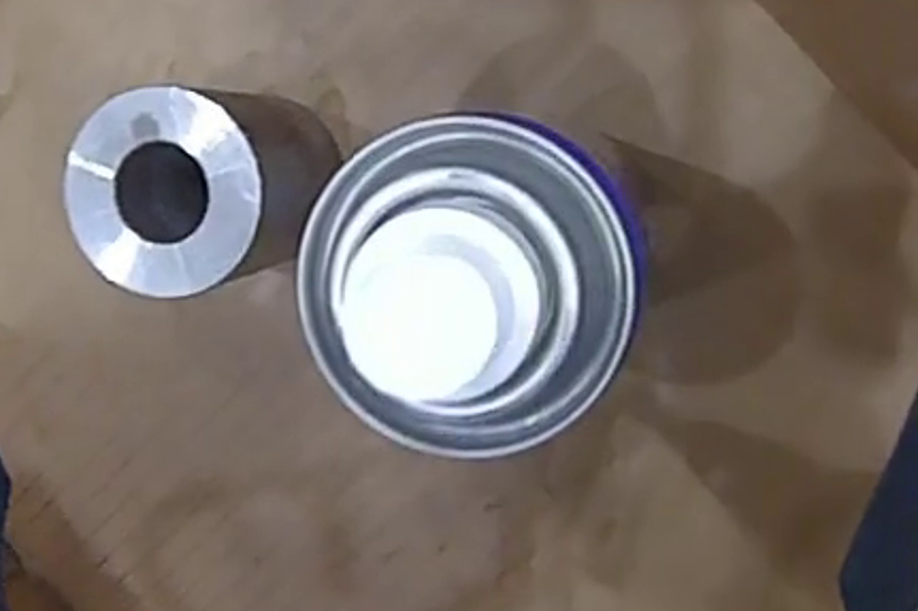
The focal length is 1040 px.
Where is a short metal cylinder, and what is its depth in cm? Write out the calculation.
Pixel: (188, 188)
Edge pixels: (184, 294), (210, 92)
Apparent size = √((210 − 184)² + (294 − 92)²) = 204 px
Actual size ≈ 3.7 cm
Distance from the camera = focal length × actual size ÷ apparent size = 1040 × 3.7 ÷ 204 = 18.9 cm
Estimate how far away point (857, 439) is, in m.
0.213
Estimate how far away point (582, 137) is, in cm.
21.8
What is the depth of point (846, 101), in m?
0.207
